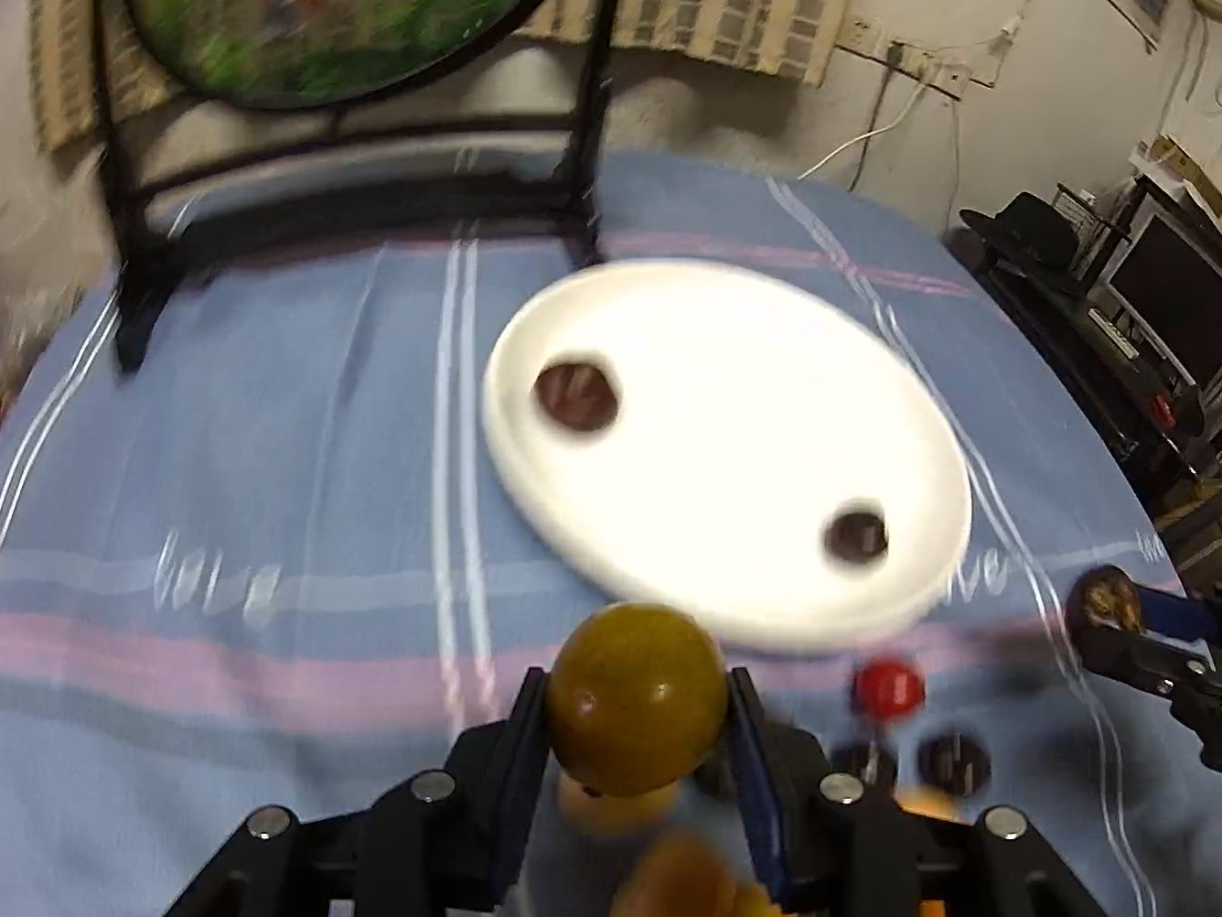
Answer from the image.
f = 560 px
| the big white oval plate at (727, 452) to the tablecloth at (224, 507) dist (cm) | 25.3 |
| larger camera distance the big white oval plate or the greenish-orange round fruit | big white oval plate |
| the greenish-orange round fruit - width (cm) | 3.6 |
